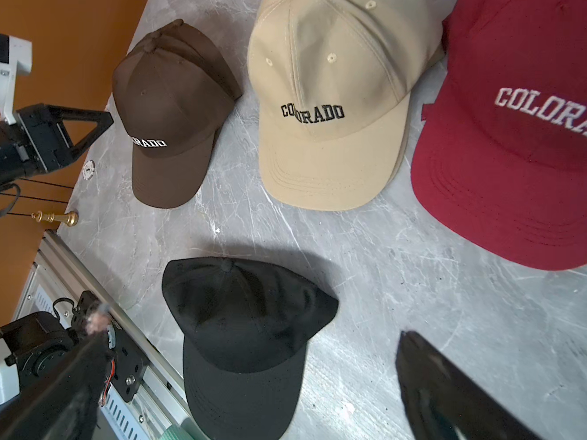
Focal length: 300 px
estimated depth of the red cap at 549,155 ... 22 cm.
the brown cap at 174,83 depth (from camera) ... 38 cm.
the plain black fabric baseball cap at 248,310 approach depth from the gripper tips ... 16 cm.
move to the beige cap at 347,32 in tool frame ... Right 9 cm, up 8 cm, forward 24 cm.
the red cap at 549,155 left/right from fingers ... Right 22 cm.
the brown cap at 174,83 alignment move from the tool axis ... Left 10 cm, up 2 cm.
